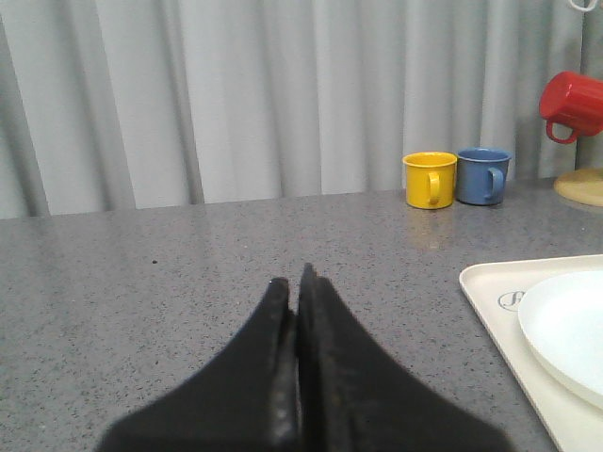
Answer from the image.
Quick check: how far is pixel (460, 183) from pixel (513, 56), in cm? Tell me briefly. -> The distance is about 20.4 centimeters.
Compared with pixel (562, 293), is pixel (459, 388) closer to the camera? Return a boolean. -> true
I'd like the distance from the camera to pixel (460, 183). In cm, please. Tell me briefly. -> It's about 68.1 centimeters away.
Pixel (101, 267) closer than 110 centimeters to the lens? Return a boolean. -> true
Checking: how far is pixel (513, 56) from my camera right now, in cm? Tell me briefly. -> About 68.9 centimeters from the camera.
From the camera, how far is pixel (556, 43), in cm? Tell me briefly. -> I'd estimate 69.3 centimeters.
Please verify whether the lens is less than 30 centimeters from pixel (211, 42). Return a boolean. -> false
